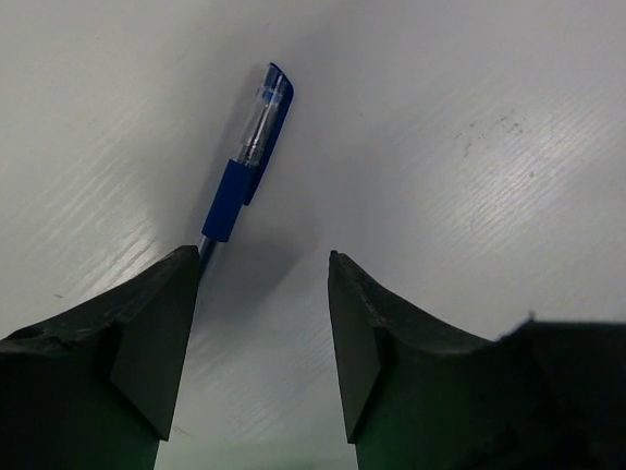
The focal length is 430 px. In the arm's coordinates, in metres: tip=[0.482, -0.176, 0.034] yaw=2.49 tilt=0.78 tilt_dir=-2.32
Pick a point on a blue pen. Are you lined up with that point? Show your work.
Blue pen: at (245, 169)
Going straight down, the gripper lands at: (258, 251)
Offset right in the picture: about -0.005 m
Offset up in the picture: about 0.031 m
Picture right, in the arm's axes = (cos(yaw), sin(yaw)) = (cos(2.49), sin(2.49)) = (-0.795, 0.606)
Picture up, in the arm's axes = (-sin(yaw), cos(yaw)) = (-0.606, -0.795)
Move = offset right * picture right + offset up * picture up = -0.005 * (-0.795, 0.606) + 0.031 * (-0.606, -0.795) = (-0.015, -0.028) m
New position = tip + move = (0.482, -0.176) + (-0.015, -0.028) = (0.467, -0.204) m
Length of the move = sqrt((-0.015)^2 + (-0.028)^2) = 0.032 m
Lined up (within 0.02 m)? 0.032 >= 0.02, so no
